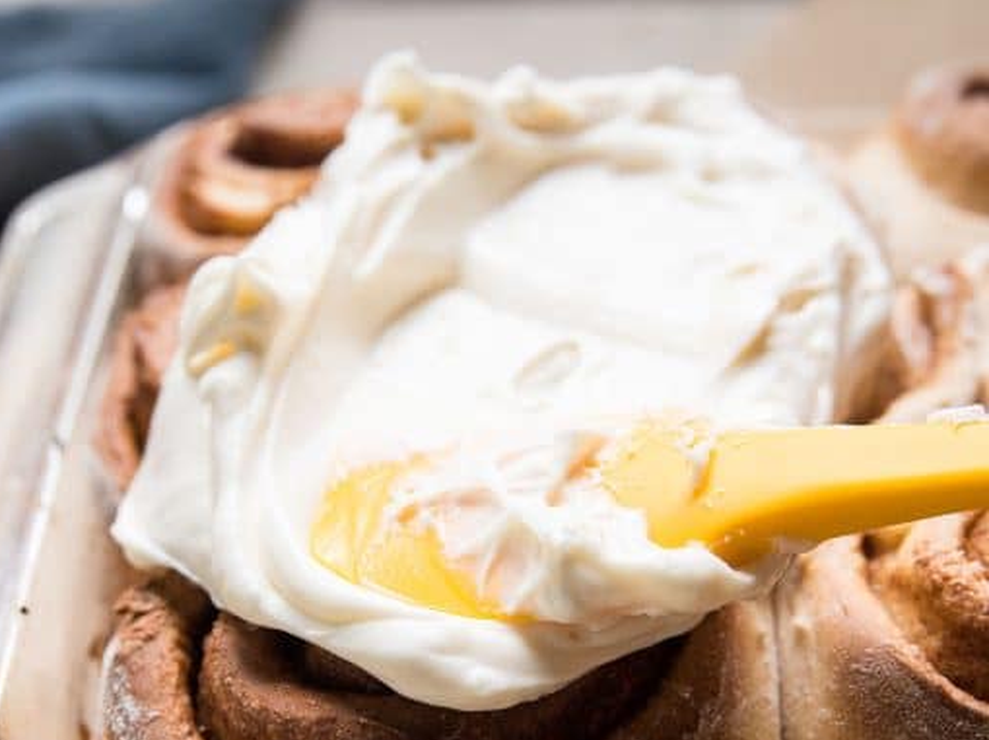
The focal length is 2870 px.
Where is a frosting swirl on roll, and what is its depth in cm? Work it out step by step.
Position in the image: (506, 348)
Opposite edges: (144, 564), (820, 168)
Span in pixels = sqrt((820 - 144)^2 + (564 - 168)^2) = 783 px
Actual span: about 11.4 cm
Depth = focal length * actual span / span in pixels = 2870 * 11.4 / 783 = 41.8 cm
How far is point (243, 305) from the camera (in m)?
0.410
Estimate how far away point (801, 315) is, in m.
0.418
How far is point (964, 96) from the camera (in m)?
0.495
